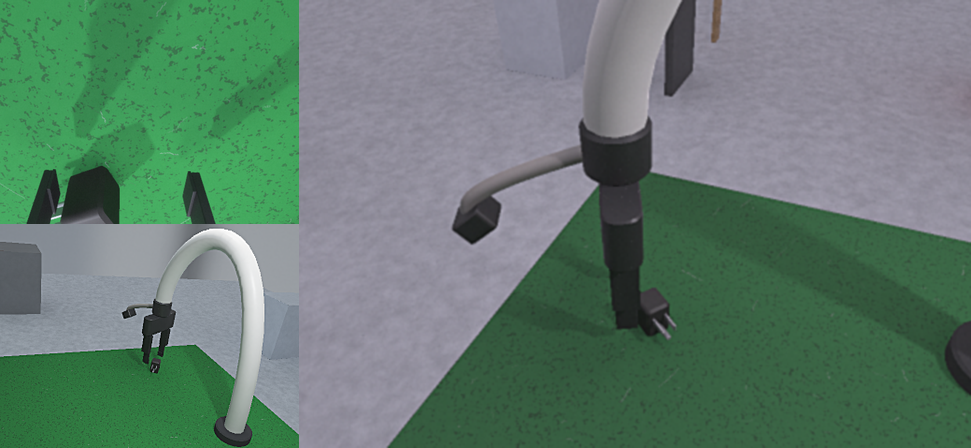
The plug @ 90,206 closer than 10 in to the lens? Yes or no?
yes
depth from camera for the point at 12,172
6.6 in
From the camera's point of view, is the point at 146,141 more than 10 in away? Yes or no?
no
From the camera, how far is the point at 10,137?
6.0 in
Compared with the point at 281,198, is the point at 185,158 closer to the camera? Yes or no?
yes
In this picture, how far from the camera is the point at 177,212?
8.0 in
